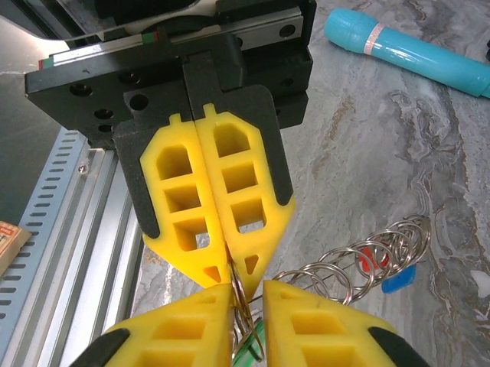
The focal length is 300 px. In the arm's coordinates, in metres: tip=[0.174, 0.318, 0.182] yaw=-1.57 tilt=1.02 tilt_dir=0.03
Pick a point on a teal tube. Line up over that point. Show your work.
Teal tube: pixel (351, 30)
Going straight down, the gripper lands at: (260, 343)
Offset right in the image ≈ 0.127 m
Offset up in the image ≈ 0.338 m
Image right, in the arm's axes = (cos(yaw), sin(yaw)) = (cos(-1.57), sin(-1.57)) = (0.001, -1.000)
Image up, in the arm's axes = (-sin(yaw), cos(yaw)) = (1.000, 0.001)
Move = offset right · image right + offset up · image up = 0.127 · (0.001, -1.000) + 0.338 · (1.000, 0.001) = (0.338, -0.127) m
New position = tip + move = (0.174, 0.318) + (0.338, -0.127) = (0.512, 0.191) m
Distance to move = √(0.338² + (-0.127)²) = 0.361 m
Lined up before moving (within 0.02 m)? 0.361 ≥ 0.02, so no
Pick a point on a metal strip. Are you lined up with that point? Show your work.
Metal strip: pixel (41, 212)
Going straight down, the gripper lands at: (260, 343)
Offset right in the image ≈ -0.226 m
Offset up in the image ≈ 0.126 m
Image right, in the arm's axes = (cos(yaw), sin(yaw)) = (cos(-1.57), sin(-1.57)) = (0.001, -1.000)
Image up, in the arm's axes = (-sin(yaw), cos(yaw)) = (1.000, 0.001)
Move = offset right · image right + offset up · image up = -0.226 · (0.001, -1.000) + 0.126 · (1.000, 0.001) = (0.126, 0.226) m
New position = tip + move = (0.174, 0.318) + (0.126, 0.226) = (0.300, 0.544) m
Distance to move = √(0.126² + 0.226²) = 0.259 m
Lined up (within 0.02 m)? 0.259 ≥ 0.02, so no
